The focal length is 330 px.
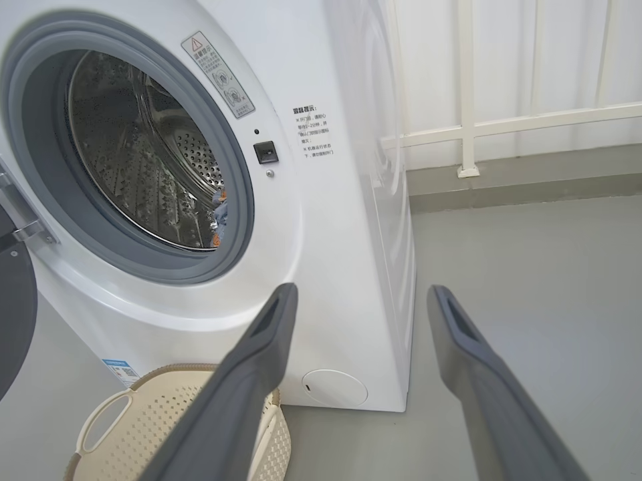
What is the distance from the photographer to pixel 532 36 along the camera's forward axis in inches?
33.57

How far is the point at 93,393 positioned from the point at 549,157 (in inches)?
57.23

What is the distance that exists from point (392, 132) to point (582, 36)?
0.79 meters

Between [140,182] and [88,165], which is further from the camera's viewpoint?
[140,182]

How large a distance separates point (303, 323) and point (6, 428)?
78.0cm

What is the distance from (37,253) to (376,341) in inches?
19.93

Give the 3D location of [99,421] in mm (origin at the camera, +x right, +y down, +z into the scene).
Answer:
(-333, 273, 517)

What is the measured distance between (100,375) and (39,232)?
46.1 cm

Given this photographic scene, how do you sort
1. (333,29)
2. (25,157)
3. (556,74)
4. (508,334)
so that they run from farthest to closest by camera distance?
(556,74) → (508,334) → (25,157) → (333,29)

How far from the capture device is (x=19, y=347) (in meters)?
0.47

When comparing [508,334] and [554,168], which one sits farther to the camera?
[554,168]

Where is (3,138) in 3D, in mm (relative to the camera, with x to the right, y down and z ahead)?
(-390, -125, 421)

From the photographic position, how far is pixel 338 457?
497 mm

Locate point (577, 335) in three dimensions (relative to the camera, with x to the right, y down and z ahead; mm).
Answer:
(465, 173, 552)

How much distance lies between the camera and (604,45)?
818mm

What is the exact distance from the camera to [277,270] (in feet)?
1.39

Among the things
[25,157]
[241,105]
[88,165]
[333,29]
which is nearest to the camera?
[333,29]

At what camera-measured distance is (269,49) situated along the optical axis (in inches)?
10.75

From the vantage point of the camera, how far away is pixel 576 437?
417 mm

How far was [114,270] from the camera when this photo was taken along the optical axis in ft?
1.69

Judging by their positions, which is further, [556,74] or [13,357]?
[556,74]

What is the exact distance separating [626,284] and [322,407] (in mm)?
658

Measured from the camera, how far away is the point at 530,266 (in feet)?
2.45
